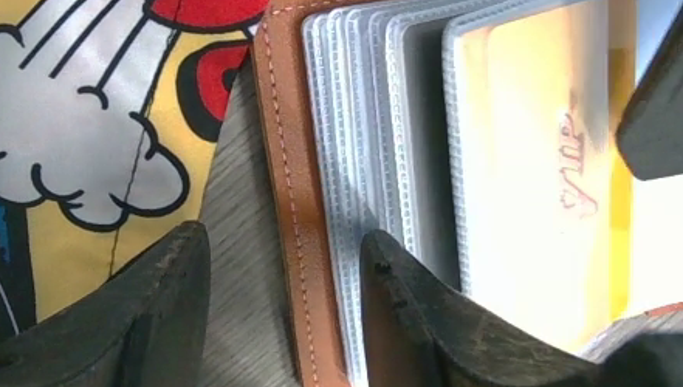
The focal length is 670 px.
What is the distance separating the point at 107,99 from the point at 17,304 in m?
0.049

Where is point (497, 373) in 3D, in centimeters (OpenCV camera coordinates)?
(1.5, 1.8, 6.8)

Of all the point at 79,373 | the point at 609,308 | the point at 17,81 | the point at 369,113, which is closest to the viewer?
the point at 79,373

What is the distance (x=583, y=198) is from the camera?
0.528ft

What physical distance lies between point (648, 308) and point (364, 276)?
0.096 m

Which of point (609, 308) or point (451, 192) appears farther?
point (609, 308)

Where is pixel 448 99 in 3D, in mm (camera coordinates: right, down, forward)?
(22, -19, 139)

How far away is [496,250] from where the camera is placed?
0.154m

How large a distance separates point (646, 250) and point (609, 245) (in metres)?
0.014

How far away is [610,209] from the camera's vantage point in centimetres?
16.7

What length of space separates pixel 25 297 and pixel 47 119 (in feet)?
0.131

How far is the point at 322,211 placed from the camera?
157 mm

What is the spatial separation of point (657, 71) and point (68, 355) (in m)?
0.113

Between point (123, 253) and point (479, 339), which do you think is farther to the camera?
point (123, 253)

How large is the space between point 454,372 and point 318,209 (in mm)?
91

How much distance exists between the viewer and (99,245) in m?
0.147

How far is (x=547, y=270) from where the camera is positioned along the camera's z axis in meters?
0.163

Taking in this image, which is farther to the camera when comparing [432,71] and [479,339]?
[432,71]

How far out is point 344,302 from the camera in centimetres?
16.5

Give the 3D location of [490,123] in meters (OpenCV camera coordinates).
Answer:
(0.031, -0.015, 0.142)

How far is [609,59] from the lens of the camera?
0.153m

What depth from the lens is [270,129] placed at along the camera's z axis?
148mm

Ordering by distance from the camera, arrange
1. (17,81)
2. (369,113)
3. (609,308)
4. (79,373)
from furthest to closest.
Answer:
(609,308) > (369,113) > (17,81) > (79,373)
